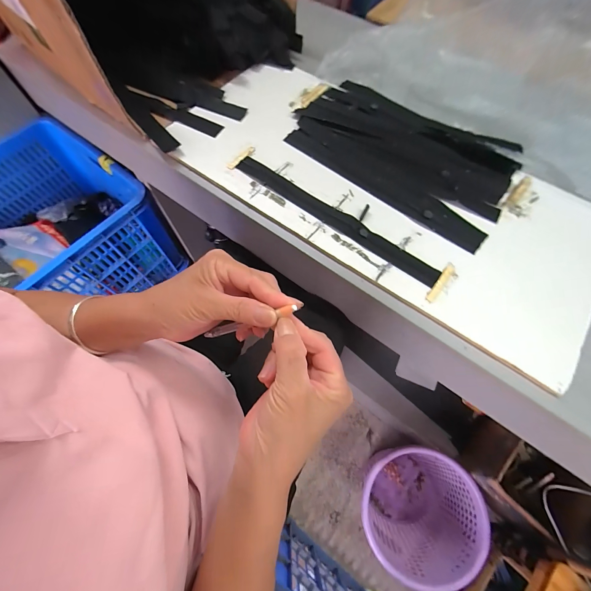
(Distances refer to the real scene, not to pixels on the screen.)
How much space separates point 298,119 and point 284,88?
3.72 inches

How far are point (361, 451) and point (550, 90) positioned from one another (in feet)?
3.350

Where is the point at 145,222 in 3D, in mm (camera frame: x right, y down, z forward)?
(-361, -174, 689)

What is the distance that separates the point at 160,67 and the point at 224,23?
5.58 inches

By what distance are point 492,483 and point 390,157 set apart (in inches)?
27.60

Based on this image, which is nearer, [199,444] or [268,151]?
[199,444]

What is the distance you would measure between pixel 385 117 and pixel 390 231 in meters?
0.229

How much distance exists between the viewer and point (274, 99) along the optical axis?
1.736ft

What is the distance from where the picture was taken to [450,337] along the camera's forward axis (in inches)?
14.32

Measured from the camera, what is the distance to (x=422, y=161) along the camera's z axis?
449 millimetres

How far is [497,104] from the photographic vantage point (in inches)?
20.16

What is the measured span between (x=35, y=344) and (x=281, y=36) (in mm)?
675

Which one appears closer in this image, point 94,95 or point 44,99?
point 94,95

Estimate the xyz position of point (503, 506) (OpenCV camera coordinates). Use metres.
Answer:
(0.478, 0.485, 0.657)

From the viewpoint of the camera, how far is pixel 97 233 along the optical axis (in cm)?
60.4

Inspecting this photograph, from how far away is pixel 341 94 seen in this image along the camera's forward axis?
0.530 metres

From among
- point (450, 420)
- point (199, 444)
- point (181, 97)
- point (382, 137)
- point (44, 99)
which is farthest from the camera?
point (450, 420)

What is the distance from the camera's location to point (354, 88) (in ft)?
1.783

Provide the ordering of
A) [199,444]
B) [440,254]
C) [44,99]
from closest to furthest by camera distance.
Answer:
[199,444] < [440,254] < [44,99]

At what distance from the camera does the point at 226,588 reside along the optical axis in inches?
8.77

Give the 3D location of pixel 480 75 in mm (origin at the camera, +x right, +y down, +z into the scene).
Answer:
(336, -401, 521)

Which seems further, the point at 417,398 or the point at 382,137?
the point at 417,398

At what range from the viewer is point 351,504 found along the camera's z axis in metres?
0.880
